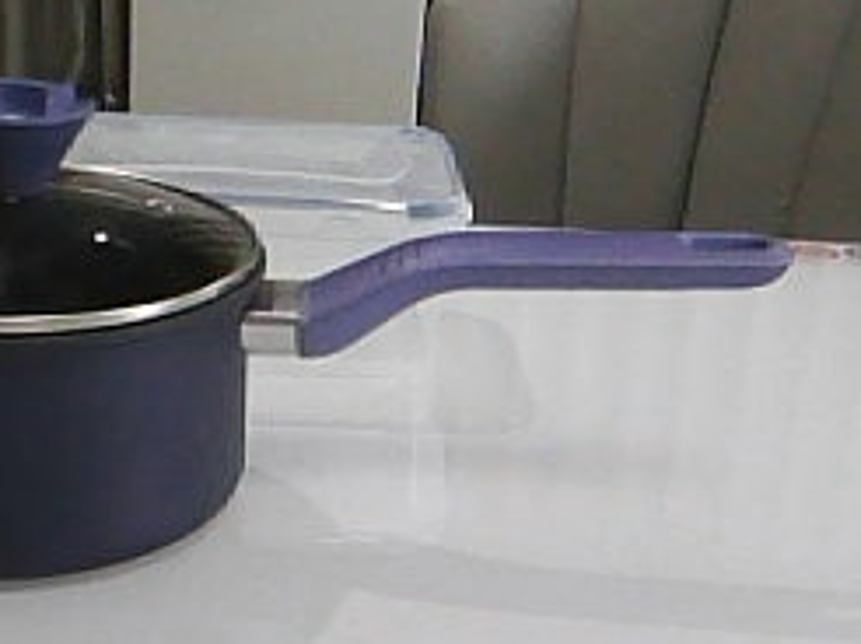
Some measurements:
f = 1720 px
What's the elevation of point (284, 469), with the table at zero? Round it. Roughly 0 centimetres.
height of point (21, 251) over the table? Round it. Roughly 9 centimetres.
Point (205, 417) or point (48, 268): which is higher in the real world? Point (48, 268).
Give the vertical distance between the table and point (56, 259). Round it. Roughly 8 centimetres.
